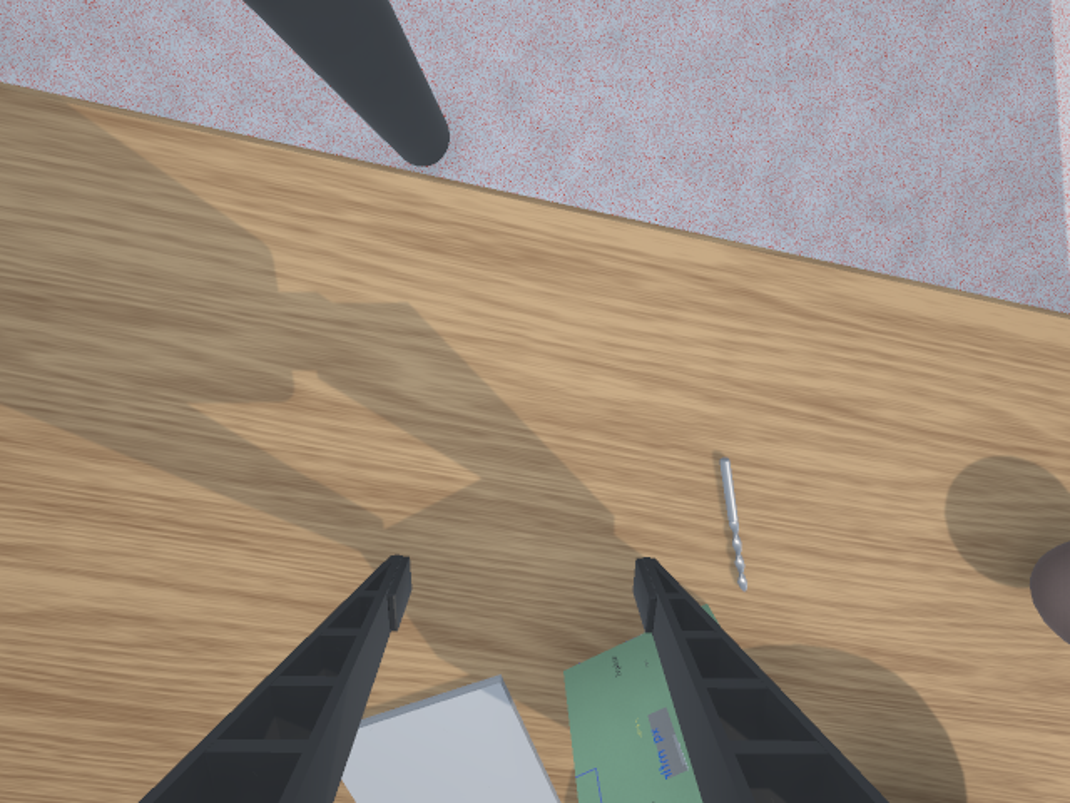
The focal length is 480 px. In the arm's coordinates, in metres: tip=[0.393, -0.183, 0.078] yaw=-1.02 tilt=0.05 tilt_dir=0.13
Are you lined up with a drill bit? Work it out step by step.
Drill bit: pixel (733, 519)
Spot straight below the gripper: (522, 556)
Gap right in the image ≈ 0.075 m
Gap up in the image ≈ 0.017 m
Image right, in the arm's axes = (cos(yaw), sin(yaw)) = (cos(-1.02), sin(-1.02)) = (0.523, -0.852)
Image up, in the arm's axes = (-sin(yaw), cos(yaw)) = (0.852, 0.523)
Move = gap right × image right + gap up × image up = 0.075 × (0.523, -0.852) + 0.017 × (0.852, 0.523) = (0.054, -0.055) m
Goal = tip + move = (0.393, -0.183) + (0.054, -0.055) = (0.447, -0.238) m
Length of the move = √(0.054² + (-0.055)²) = 0.077 m
Lined up (within 0.02 m)? 0.077 ≥ 0.02, so no
